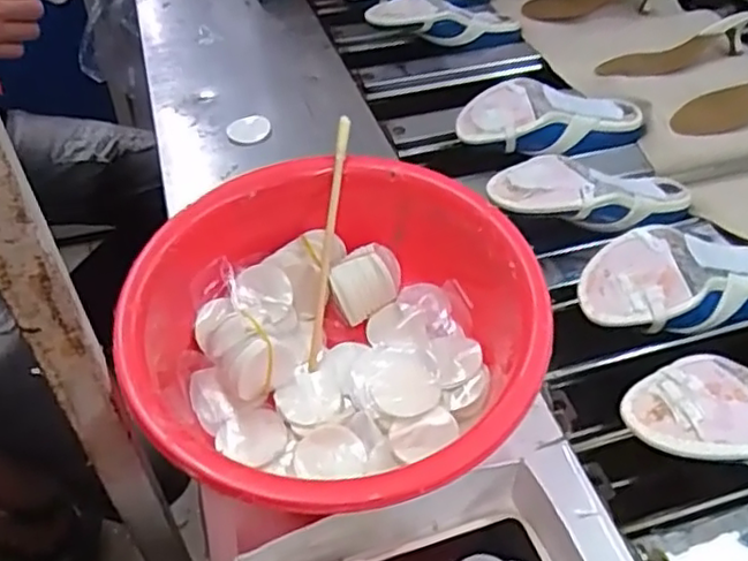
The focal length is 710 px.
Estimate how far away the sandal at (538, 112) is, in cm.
82.1
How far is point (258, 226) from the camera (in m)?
0.46
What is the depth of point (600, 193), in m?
0.69
